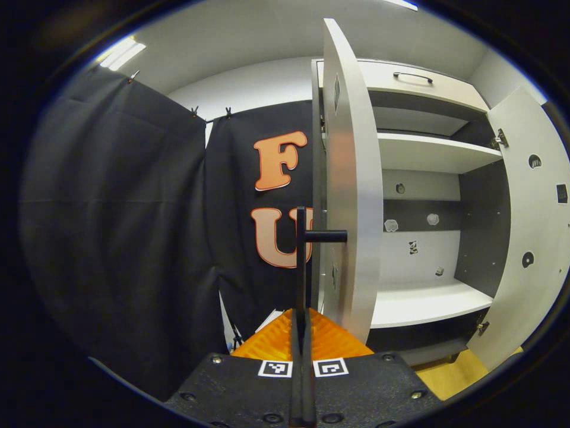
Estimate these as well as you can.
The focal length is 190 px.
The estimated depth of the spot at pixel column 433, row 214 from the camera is seventeen centimetres.
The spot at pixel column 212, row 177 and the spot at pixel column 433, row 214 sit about thirty-seven centimetres from each other.
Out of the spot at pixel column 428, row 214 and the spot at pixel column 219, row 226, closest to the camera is the spot at pixel column 428, row 214.
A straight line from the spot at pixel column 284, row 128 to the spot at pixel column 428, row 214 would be twenty-seven centimetres long.
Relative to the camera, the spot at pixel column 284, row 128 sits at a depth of thirty centimetres.
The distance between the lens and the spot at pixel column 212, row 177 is thirty-five centimetres.
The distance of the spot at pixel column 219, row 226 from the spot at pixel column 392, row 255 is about twenty-nine centimetres.
